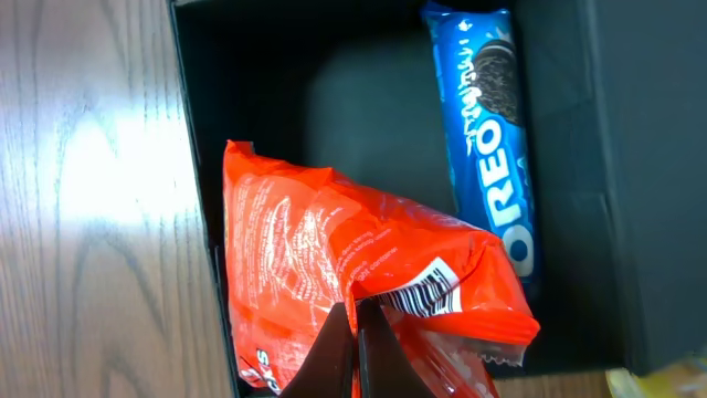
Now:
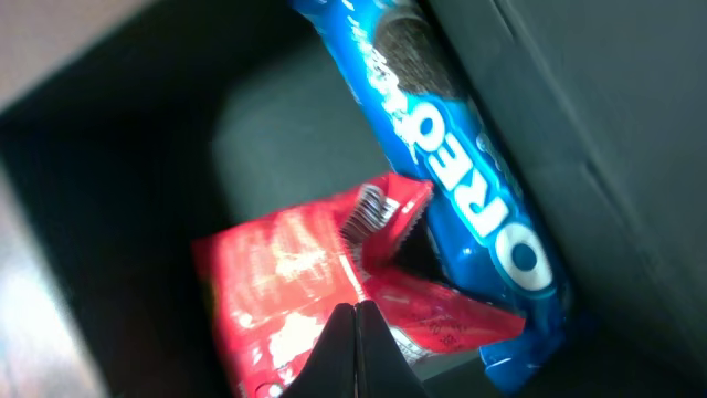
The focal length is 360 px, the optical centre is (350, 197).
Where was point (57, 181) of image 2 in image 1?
[208, 75]
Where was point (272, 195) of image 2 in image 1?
[343, 142]
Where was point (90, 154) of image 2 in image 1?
[224, 60]
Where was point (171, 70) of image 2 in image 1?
[317, 22]
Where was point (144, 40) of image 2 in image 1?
out of view
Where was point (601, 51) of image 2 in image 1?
[624, 126]
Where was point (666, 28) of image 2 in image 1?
[667, 126]
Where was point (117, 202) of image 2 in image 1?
[232, 106]
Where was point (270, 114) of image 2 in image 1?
[363, 79]
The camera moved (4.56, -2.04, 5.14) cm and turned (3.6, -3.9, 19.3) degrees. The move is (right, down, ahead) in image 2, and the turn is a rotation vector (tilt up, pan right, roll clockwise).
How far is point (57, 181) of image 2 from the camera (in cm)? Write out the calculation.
Same point in image 1: (208, 75)
Lens distortion: small
Without the rotation = (208, 75) rotated by (-3.6, 3.9, -19.3) degrees = (210, 149)
Shift in x = 210 - 57 = 153 px
Pixels from centre = 210 - 350 = -140 px
Depth = (focal length · move right - pixels from centre · move ahead) / shift = (360 · 4.56 - (-140) · 5.14) / 153 = (1641.6 - (-719.6)) / 153 = 2361.2 / 153 = 15.4 cm
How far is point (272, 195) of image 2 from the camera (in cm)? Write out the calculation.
Same point in image 1: (343, 142)
Lens distortion: small
Without the rotation = (343, 142) rotated by (-3.6, 3.9, -19.3) degrees = (353, 166)
Shift in x = 353 - 272 = 81 px
Pixels from centre = 353 - 350 = 3 px
Depth = (focal length · move right - pixels from centre · move ahead) / shift = (360 · 4.56 - 3 · 5.14) / 81 = (1641.6 - 15.42) / 81 = 1626.18 / 81 = 20.1 cm
